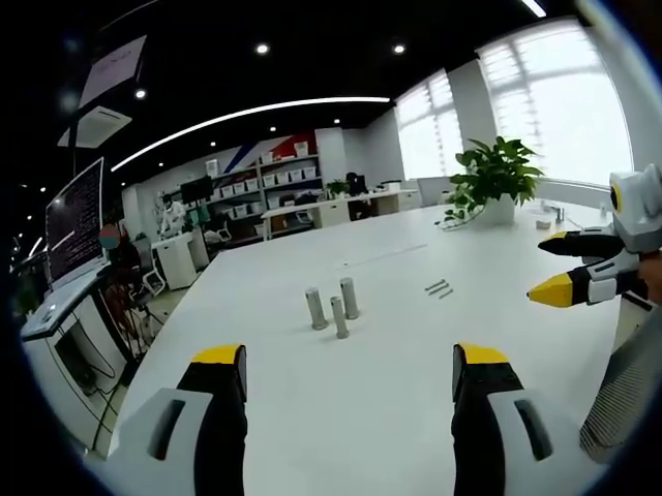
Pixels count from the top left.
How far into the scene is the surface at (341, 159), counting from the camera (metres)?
~5.503 metres.
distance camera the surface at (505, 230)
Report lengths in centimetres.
~64.5 centimetres.
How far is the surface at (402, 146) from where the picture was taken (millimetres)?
~4312 millimetres.
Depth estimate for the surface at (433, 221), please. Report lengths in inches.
~37.1 inches.
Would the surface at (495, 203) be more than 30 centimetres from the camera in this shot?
Yes.
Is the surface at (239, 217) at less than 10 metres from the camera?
Yes.
